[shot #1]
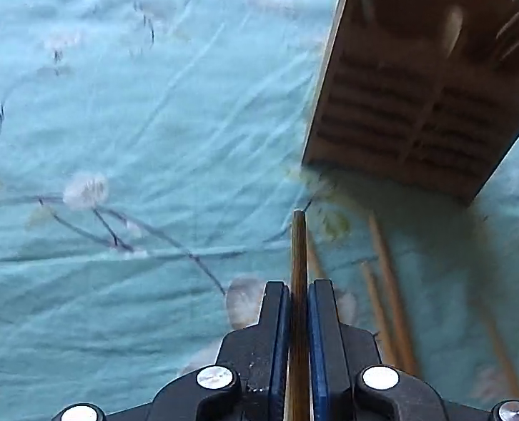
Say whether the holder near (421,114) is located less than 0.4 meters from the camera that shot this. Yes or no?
yes

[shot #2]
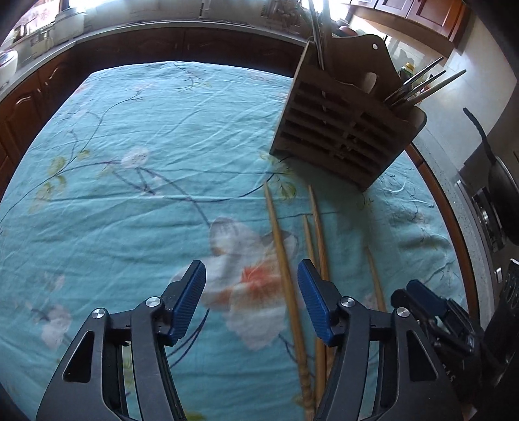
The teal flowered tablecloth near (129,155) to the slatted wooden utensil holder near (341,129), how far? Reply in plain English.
The straight-line distance between the teal flowered tablecloth near (129,155) and the slatted wooden utensil holder near (341,129) is 0.224 meters.

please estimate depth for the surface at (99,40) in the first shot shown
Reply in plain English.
From the lens, the surface at (99,40) in the first shot shown is about 0.377 meters away.

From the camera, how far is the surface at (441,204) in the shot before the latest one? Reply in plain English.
Judging by eye, the surface at (441,204) in the shot before the latest one is 0.315 meters from the camera.

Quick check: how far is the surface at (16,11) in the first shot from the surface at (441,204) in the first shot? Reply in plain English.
As the crow flies, the surface at (16,11) in the first shot to the surface at (441,204) in the first shot is 0.461 meters.

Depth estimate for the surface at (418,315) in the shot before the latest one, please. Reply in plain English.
The depth of the surface at (418,315) in the shot before the latest one is 0.251 meters.

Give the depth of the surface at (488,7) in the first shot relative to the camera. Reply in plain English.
The distance from the camera to the surface at (488,7) in the first shot comes out to 0.253 meters.

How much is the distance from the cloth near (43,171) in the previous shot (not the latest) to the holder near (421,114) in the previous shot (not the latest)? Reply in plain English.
The distance from the cloth near (43,171) in the previous shot (not the latest) to the holder near (421,114) in the previous shot (not the latest) is 0.253 meters.

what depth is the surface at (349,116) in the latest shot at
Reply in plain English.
The surface at (349,116) in the latest shot has a depth from the camera of 0.165 meters.

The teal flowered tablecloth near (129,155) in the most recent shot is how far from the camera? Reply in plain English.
The distance from the camera to the teal flowered tablecloth near (129,155) in the most recent shot is 0.178 meters.

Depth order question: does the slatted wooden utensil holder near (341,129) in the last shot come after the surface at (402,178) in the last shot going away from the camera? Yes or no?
no

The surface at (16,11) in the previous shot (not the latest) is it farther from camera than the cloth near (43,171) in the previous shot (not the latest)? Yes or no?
yes

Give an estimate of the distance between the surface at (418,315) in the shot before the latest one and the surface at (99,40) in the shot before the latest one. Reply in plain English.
The vector from the surface at (418,315) in the shot before the latest one to the surface at (99,40) in the shot before the latest one has a length of 0.357 meters.

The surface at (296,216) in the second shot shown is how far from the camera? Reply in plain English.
The range from the camera to the surface at (296,216) in the second shot shown is 0.187 meters.

